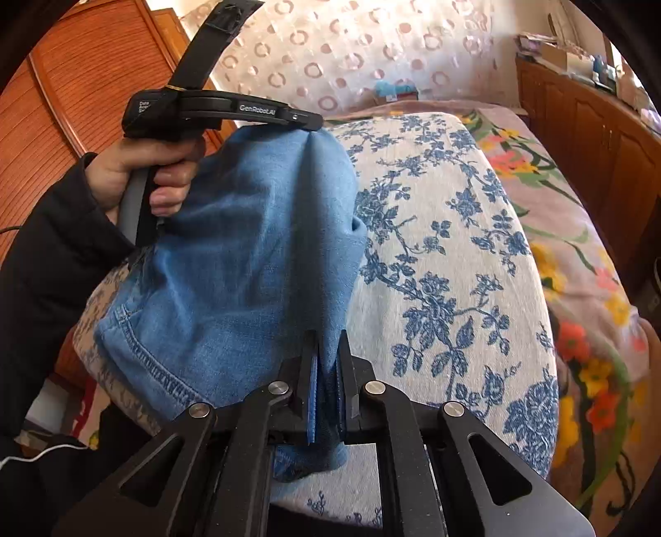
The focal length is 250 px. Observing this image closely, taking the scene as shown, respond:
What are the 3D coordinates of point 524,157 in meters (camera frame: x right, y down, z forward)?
(0.657, -0.381, 0.571)

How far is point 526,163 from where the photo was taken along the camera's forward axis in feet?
1.810

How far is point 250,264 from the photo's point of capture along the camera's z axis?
0.520 feet

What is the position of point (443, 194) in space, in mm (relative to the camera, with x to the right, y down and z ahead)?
(104, -69, 198)

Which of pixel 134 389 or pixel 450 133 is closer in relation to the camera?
pixel 134 389

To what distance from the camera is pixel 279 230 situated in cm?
16.4

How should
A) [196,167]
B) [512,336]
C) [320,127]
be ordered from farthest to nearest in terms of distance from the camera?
[320,127] → [196,167] → [512,336]

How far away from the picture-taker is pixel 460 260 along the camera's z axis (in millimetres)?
154

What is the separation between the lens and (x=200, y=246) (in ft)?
0.609

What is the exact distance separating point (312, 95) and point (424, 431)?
219.9cm

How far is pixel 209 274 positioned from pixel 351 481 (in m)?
0.160

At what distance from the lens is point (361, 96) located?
5.284 ft

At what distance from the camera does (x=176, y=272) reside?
0.609 ft

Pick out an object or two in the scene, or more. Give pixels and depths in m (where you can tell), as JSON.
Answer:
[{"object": "wooden wardrobe", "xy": [83, 83]}, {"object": "blue-flowered cloth", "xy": [446, 256], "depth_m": 0.160}]

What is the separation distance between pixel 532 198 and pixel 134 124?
759 mm

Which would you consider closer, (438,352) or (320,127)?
(438,352)

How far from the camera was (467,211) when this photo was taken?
0.177m

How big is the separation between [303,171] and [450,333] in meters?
0.154
